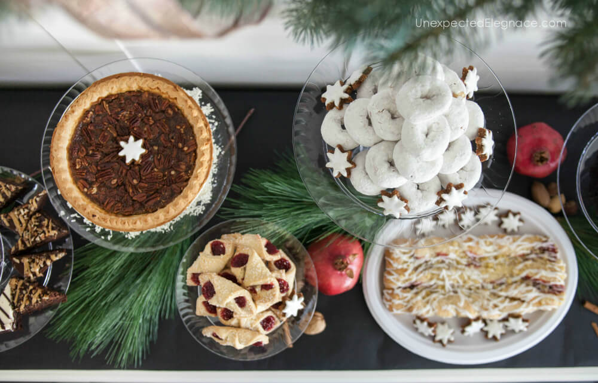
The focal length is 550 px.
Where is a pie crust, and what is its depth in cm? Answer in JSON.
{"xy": [71, 128], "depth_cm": 79.3}
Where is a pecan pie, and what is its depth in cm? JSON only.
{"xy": [131, 152], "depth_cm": 79.0}
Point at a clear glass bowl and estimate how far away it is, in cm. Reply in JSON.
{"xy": [363, 205], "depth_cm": 77.7}
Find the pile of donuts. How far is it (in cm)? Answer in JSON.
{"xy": [407, 135], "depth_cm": 59.5}
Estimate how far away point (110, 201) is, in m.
0.80
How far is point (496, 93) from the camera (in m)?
0.73
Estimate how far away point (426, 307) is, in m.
0.91
